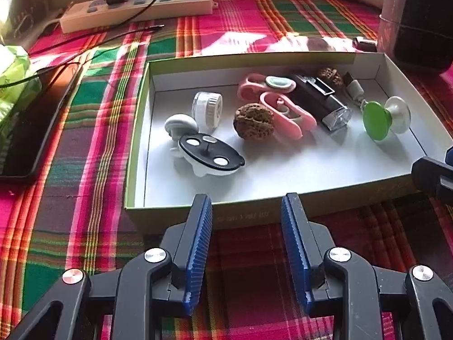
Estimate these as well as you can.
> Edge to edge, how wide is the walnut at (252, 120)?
It's about 1.2 inches across.
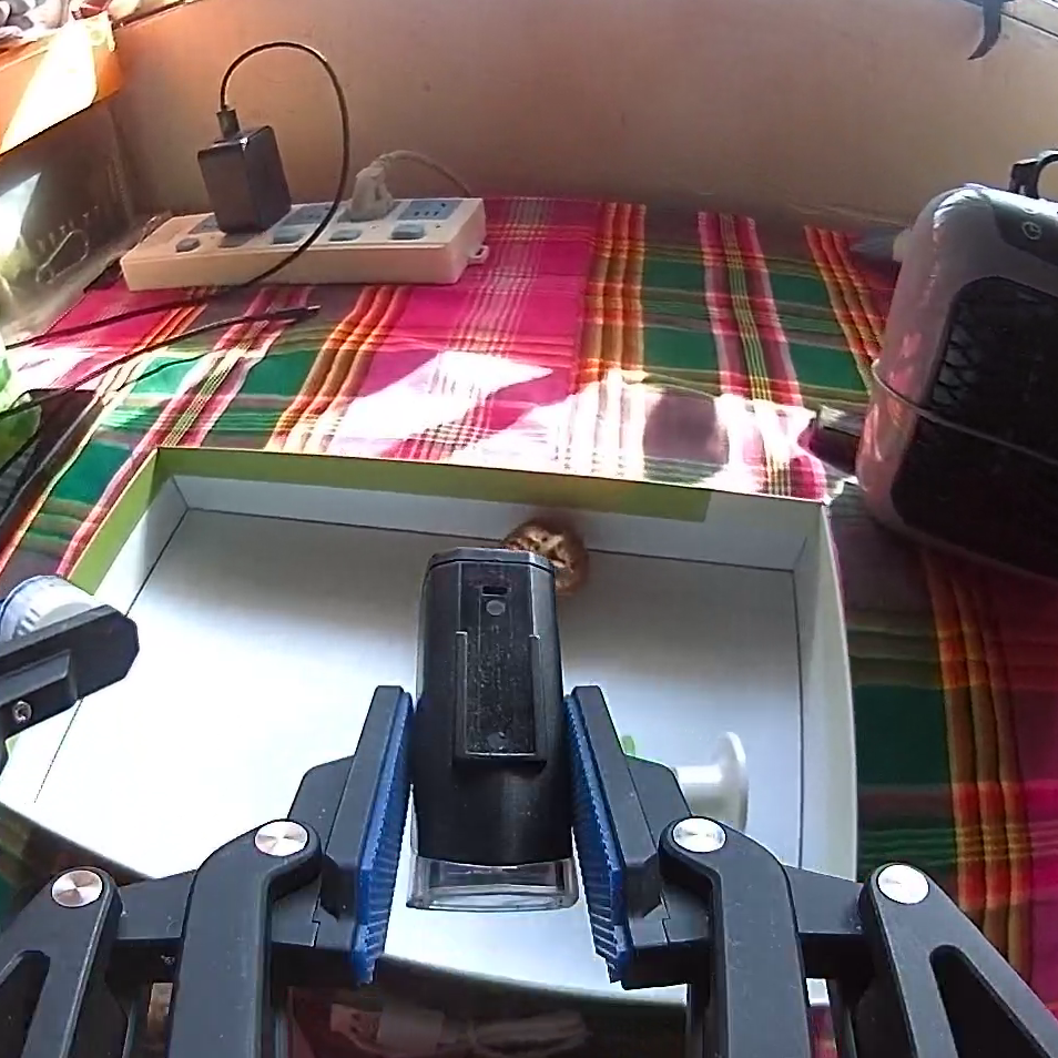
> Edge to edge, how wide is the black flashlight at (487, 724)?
It's about 1.0 inches across.
